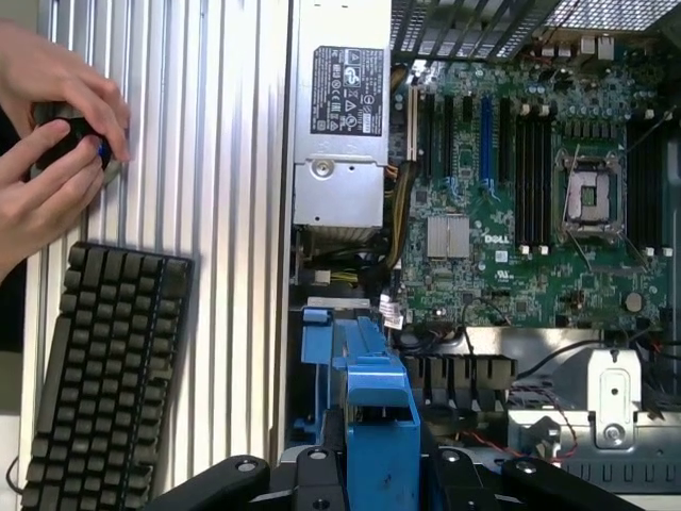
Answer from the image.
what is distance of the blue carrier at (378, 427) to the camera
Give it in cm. 10.5 cm.
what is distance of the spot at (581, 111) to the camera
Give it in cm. 43.7 cm.
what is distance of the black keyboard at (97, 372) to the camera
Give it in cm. 40.7 cm.
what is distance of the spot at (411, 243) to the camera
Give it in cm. 43.5 cm.
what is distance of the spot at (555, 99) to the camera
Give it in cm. 44.5 cm.
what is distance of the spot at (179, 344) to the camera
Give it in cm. 43.7 cm.
